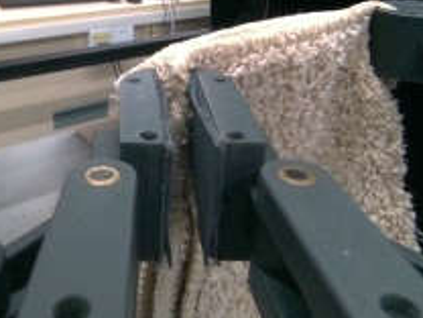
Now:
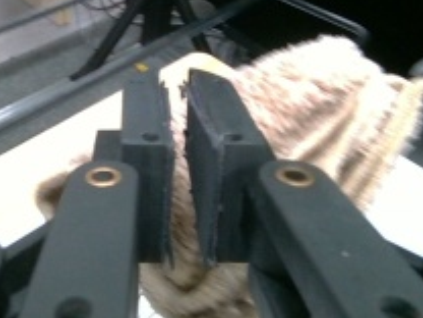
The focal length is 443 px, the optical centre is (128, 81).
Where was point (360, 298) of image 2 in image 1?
on the gripper
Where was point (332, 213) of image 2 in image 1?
on the gripper
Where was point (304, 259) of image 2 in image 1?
on the gripper
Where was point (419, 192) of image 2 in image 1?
out of view
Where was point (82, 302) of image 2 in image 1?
on the gripper
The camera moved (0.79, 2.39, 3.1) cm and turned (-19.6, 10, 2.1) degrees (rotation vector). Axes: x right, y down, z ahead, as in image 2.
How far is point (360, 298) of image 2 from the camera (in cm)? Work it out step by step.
In image 1: it moves with the camera, so can't triangulate
Depth ≈ 4.6 cm
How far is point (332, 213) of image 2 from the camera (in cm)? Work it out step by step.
In image 1: it moves with the camera, so can't triangulate
Depth ≈ 6.0 cm
